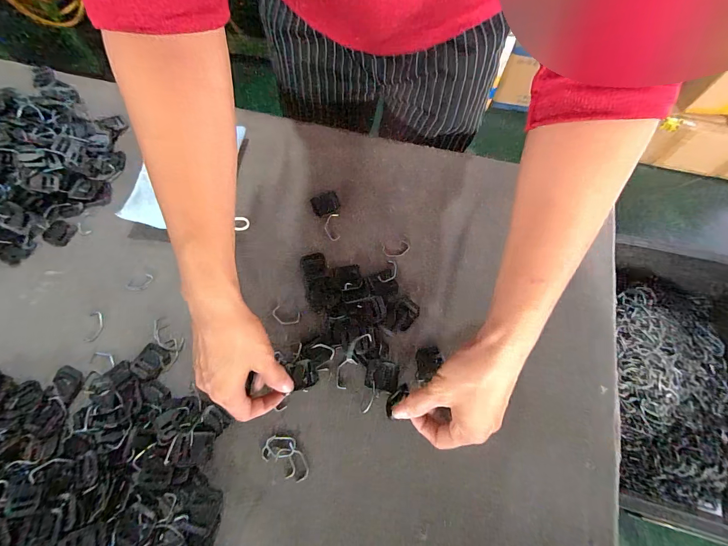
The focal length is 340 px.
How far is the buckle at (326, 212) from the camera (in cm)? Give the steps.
Endpoints: (317, 194), (337, 240)
True size ≈ 6.4 cm
Size in pixels = √((337 - 317)² + (240 - 194)²) = 50 px
Distance from the camera = focal length × true size / size in pixels = 340 × 6.4 / 50 = 43.5 cm
